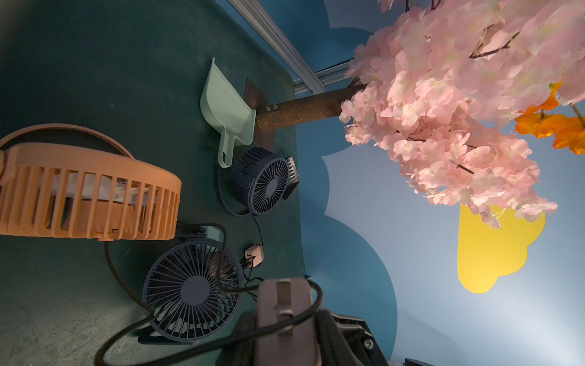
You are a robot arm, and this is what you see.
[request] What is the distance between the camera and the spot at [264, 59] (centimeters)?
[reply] 56.1
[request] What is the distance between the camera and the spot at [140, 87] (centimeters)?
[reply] 29.6
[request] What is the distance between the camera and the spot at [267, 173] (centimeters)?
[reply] 40.8
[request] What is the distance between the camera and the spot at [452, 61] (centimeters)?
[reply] 22.7
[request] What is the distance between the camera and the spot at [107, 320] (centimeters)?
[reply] 26.5
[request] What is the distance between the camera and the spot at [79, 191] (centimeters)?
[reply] 15.7
